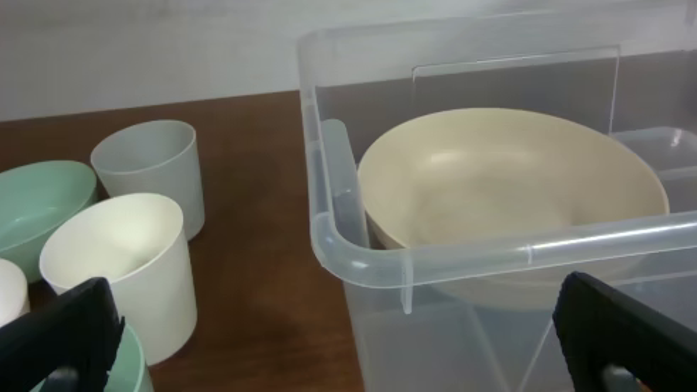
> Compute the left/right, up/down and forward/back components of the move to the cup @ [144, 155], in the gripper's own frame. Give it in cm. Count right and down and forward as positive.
-16.1, 10.5, 25.6
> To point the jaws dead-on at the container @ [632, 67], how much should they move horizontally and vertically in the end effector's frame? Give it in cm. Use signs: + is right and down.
26.8, 5.6
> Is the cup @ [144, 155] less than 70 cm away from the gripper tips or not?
yep
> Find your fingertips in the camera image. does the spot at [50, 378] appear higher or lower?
lower
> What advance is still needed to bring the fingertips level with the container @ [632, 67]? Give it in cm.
33.8
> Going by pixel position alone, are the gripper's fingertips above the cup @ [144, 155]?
nope
